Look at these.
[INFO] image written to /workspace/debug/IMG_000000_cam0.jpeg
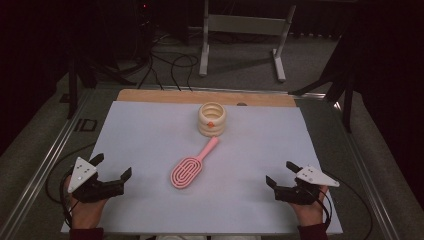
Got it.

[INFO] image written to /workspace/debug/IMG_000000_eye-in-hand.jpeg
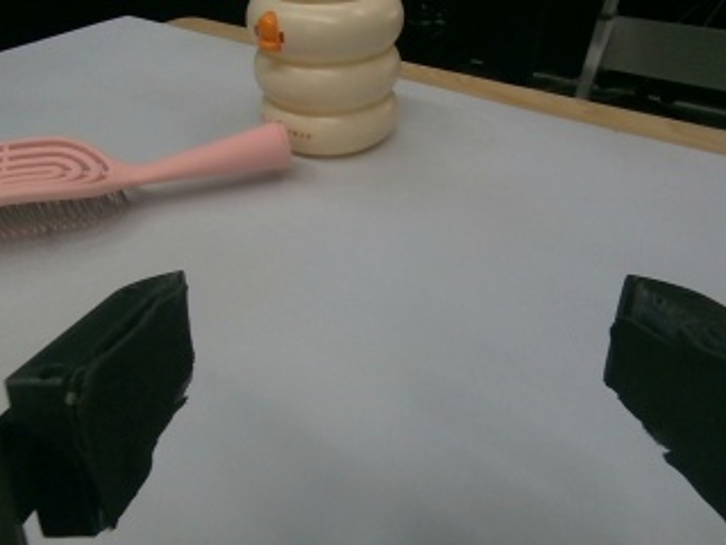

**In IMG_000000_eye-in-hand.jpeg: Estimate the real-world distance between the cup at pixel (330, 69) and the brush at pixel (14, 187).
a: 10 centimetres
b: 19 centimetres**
b: 19 centimetres

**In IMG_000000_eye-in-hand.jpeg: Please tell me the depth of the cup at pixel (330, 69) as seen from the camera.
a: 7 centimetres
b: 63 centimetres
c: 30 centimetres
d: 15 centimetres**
c: 30 centimetres

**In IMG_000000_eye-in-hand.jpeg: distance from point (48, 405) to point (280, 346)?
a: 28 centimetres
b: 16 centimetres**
b: 16 centimetres

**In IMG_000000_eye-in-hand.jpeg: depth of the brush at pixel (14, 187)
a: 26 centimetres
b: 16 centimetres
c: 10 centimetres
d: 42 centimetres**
a: 26 centimetres

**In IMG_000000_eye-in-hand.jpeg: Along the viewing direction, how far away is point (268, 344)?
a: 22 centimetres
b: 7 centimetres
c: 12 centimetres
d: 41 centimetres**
a: 22 centimetres

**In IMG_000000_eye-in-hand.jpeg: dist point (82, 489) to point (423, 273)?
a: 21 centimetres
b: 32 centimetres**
a: 21 centimetres

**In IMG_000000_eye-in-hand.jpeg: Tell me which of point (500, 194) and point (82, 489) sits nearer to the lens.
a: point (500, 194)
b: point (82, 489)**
b: point (82, 489)

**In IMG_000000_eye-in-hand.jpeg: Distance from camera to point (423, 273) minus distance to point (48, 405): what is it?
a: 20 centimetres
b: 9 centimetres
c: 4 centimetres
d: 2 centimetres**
a: 20 centimetres

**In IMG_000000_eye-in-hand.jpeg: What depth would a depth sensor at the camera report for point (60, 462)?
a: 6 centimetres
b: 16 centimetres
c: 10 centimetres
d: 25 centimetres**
a: 6 centimetres

